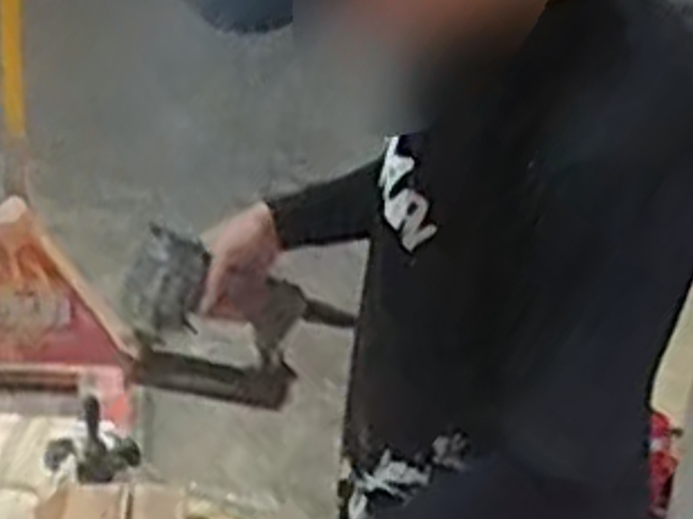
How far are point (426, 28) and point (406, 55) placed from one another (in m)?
0.048

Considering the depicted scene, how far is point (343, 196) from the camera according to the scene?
137.6 cm

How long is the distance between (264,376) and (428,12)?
1.440 ft

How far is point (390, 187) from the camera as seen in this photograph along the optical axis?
1.295 meters

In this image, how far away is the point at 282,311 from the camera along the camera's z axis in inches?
60.29

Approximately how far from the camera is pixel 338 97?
1.400 m

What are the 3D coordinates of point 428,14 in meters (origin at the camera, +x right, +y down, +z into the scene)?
(0.084, -0.255, 1.460)

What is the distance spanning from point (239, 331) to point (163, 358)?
9.9cm

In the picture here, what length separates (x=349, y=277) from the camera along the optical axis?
1453mm

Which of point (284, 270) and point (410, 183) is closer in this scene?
point (410, 183)

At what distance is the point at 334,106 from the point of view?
1431 mm

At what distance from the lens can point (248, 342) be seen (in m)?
1.537

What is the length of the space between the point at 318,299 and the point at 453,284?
0.714 feet

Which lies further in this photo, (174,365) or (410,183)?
(174,365)

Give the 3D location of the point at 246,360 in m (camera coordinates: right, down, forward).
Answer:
(-0.113, 0.114, 1.541)

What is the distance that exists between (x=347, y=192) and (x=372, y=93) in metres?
0.105

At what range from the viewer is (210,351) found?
1525 mm

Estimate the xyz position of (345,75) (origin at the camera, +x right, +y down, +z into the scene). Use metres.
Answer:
(-0.002, -0.181, 1.362)

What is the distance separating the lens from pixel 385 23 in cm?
147.2

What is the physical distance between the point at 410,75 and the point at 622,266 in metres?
0.295
